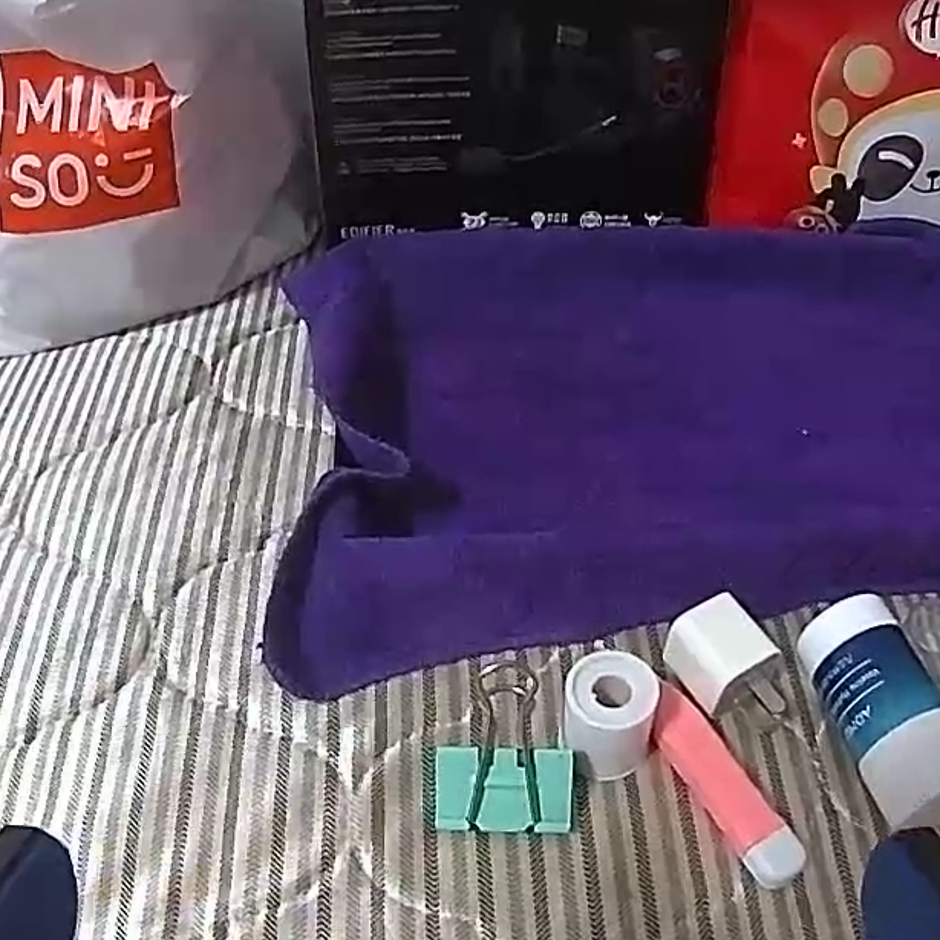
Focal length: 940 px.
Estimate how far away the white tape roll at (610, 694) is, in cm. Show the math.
Physical span ≈ 4.1 cm
Edges: (610, 649), (610, 780)
Span in the image = 780 - 649 = 131 px
Depth = focal length * physical span / span in the image = 940 * 4.1 / 131 = 29.4 cm
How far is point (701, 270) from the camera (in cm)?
44.6
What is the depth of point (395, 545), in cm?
30.3
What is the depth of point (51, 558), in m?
0.356
